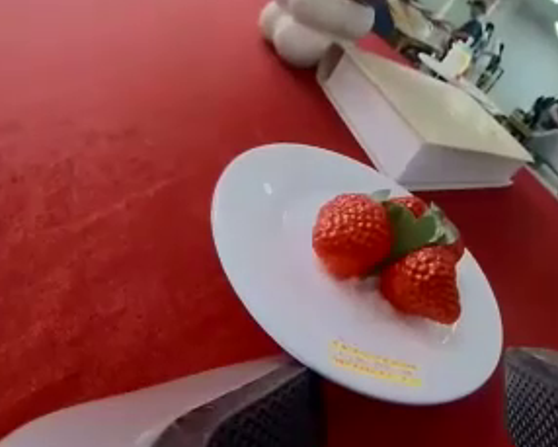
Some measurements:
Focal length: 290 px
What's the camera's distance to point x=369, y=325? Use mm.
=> 121 millimeters
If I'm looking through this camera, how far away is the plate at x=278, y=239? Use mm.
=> 141 millimeters
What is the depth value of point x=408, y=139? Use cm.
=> 18.2 centimeters
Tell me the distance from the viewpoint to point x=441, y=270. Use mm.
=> 115 millimeters
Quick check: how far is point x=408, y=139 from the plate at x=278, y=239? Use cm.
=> 11.5 centimeters
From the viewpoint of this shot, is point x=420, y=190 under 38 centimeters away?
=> yes
